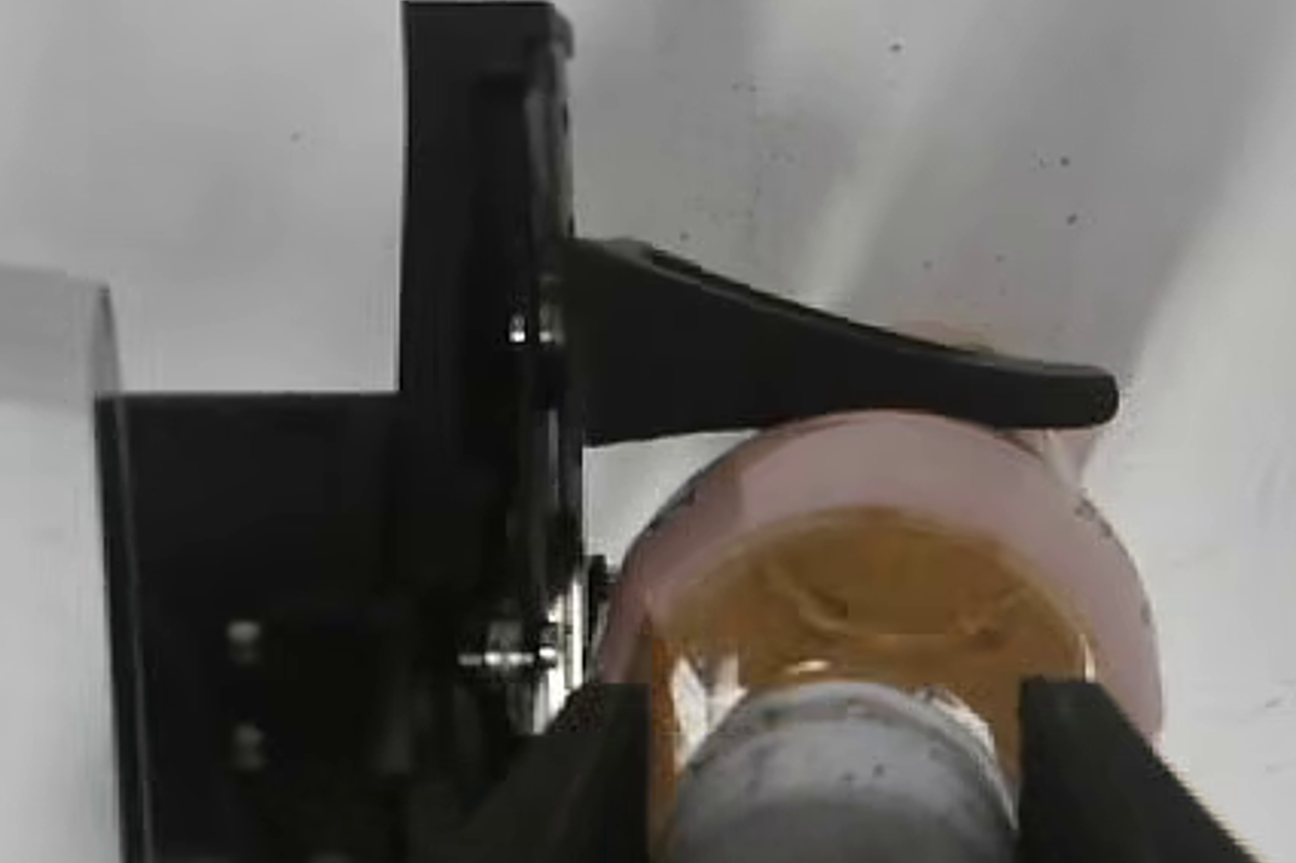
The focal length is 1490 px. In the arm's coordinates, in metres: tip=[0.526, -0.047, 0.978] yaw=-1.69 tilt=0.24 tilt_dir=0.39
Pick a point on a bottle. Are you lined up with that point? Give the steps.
Bottle: pixel (837, 611)
Where the gripper would land: (840, 794)
Gap right in the picture ≈ -0.003 m
Gap up in the picture ≈ 0.006 m
Picture right, in the arm's axes = (cos(yaw), sin(yaw)) = (cos(-1.69), sin(-1.69)) = (-0.119, -0.993)
Picture up, in the arm's axes = (-sin(yaw), cos(yaw)) = (0.993, -0.119)
Move = gap right × picture right + gap up × picture up = -0.003 × (-0.119, -0.993) + 0.006 × (0.993, -0.119) = (0.006, 0.002) m
Goal = tip + move = (0.526, -0.047) + (0.006, 0.002) = (0.532, -0.045) m
Length of the move = √(0.006² + 0.002²) = 0.006 m
Lined up (within 0.02 m)? 0.006 < 0.02, so yes
